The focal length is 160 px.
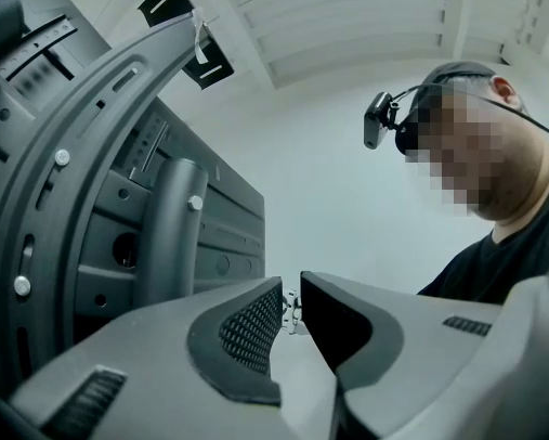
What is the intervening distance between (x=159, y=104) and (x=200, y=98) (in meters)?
1.42

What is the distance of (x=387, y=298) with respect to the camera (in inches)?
2.64

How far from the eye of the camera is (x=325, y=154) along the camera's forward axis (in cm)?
97.8

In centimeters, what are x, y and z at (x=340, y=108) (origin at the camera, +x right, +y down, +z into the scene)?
(48.3, -82.0, 97.7)

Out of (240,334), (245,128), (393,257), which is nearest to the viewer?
(240,334)

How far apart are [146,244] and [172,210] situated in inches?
1.25

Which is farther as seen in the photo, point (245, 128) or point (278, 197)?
point (245, 128)

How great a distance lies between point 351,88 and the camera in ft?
3.10

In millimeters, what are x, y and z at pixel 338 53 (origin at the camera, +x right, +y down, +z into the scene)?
(482, -1306, 833)

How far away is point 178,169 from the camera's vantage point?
12.6 cm

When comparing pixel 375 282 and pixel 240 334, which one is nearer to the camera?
pixel 240 334

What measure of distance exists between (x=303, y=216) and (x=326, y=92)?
103.9 centimetres

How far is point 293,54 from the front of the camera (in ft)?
2.90

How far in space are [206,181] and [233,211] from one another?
0.29 metres

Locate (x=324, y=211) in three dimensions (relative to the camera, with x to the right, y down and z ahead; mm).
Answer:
(288, -44, 916)

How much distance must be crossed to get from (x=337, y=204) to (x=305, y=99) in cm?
96.6

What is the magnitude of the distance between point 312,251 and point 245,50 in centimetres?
147.0

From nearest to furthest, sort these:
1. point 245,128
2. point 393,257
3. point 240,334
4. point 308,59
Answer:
point 240,334 → point 393,257 → point 308,59 → point 245,128

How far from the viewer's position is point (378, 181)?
2.626 feet

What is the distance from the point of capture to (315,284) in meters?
0.10

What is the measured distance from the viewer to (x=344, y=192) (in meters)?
0.88

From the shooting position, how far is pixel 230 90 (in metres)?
1.18

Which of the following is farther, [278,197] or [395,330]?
[278,197]
